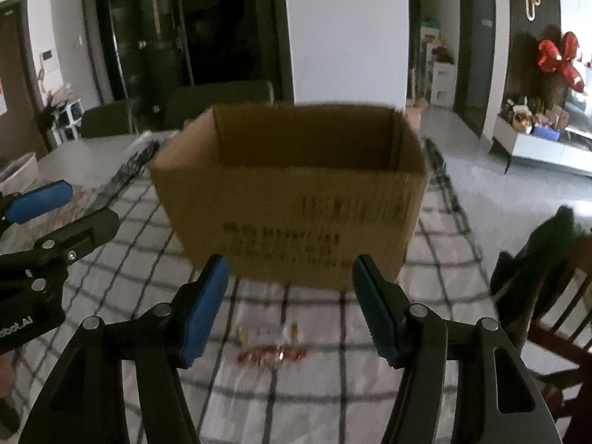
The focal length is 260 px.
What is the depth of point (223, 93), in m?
0.70
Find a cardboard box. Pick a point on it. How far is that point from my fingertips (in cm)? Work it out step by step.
Where the fingertips would meet: pixel (292, 260), depth ≈ 12.9 cm
Cardboard box: pixel (291, 192), depth ≈ 18.7 cm
Ahead = object depth - fingertip depth = 18.7 - 12.9 = 5.8 cm
Right of the fingertips ≈ 0.0 cm
Down from the fingertips ≈ -3.4 cm
Straight-line distance = √(ahead² + right² + down²) = √(5.8² + 0.0² + (-3.4)²) = 6.7 cm
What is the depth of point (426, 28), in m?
2.92
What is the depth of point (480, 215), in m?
1.30
